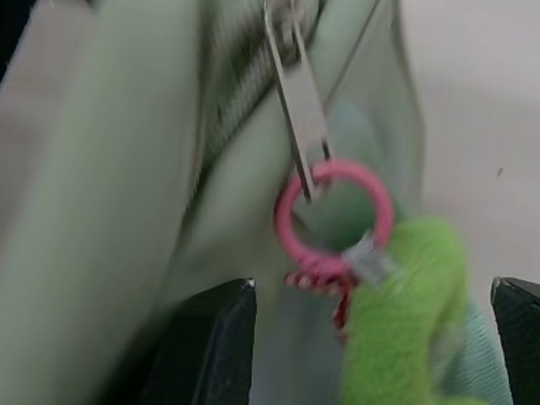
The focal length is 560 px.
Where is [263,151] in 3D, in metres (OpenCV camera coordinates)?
(-0.001, -0.009, 0.098)

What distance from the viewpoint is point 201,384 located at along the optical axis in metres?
0.07

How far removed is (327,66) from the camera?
0.351 feet

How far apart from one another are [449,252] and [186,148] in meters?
0.05

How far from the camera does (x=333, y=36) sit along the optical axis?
4.33 inches

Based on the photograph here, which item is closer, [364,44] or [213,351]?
[213,351]

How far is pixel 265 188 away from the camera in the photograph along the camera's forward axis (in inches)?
3.89

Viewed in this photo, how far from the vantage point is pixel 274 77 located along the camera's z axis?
0.328 ft

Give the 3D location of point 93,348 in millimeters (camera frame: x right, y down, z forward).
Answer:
(-22, 18, 71)

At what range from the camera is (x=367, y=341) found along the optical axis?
0.10 m

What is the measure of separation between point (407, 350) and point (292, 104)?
0.154 ft

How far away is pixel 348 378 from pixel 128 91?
5.8 centimetres

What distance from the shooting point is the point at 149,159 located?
0.267 ft

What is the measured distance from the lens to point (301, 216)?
104 millimetres

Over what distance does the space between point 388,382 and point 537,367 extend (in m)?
0.02

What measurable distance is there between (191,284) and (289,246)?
19mm

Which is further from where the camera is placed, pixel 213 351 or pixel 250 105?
pixel 250 105

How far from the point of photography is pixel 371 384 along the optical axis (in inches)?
3.62

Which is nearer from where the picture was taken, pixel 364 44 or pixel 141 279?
pixel 141 279

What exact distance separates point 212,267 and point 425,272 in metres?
0.04

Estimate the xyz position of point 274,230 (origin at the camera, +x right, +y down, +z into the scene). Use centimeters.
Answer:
(0.1, 0.5, 10.4)
